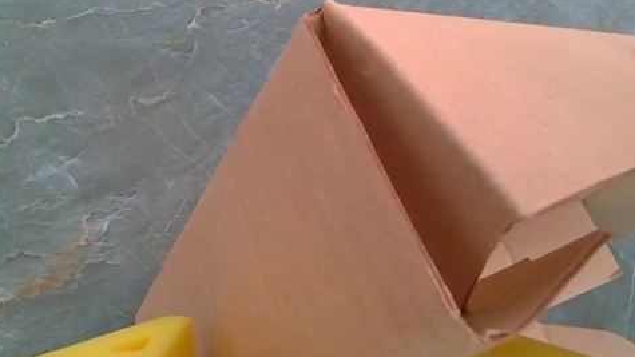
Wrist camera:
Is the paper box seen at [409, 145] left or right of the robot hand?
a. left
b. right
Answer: b.
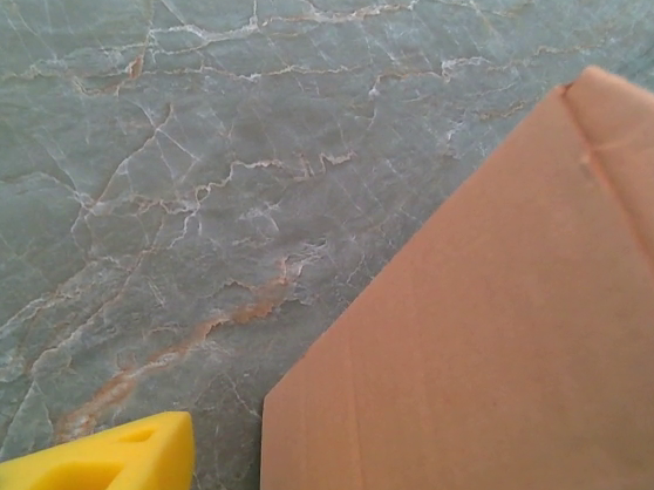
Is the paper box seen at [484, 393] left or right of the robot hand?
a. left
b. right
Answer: b.
